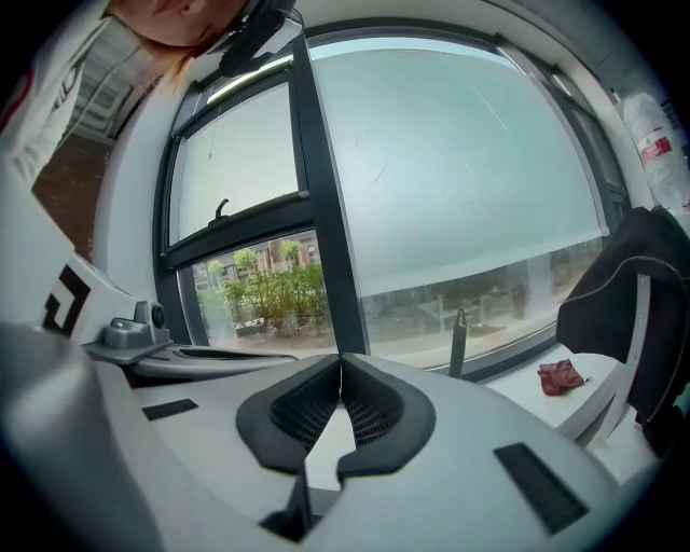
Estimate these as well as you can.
Q: From where the camera stands, is the spot at (350, 308) or the spot at (316, 251) closer? Return JSON.
A: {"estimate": "spot at (350, 308)"}
Q: What's the distance between the spot at (369, 273) and the spot at (316, 251) (centimeters)? Return JSON.
A: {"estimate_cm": 18.0}
Q: the spot at (231, 293) further than 80 centimeters from cam
Return JSON.
A: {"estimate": false}
Q: Depth of the spot at (369, 273) from the viewer (centimeters)? Return JSON.
A: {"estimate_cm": 50.2}
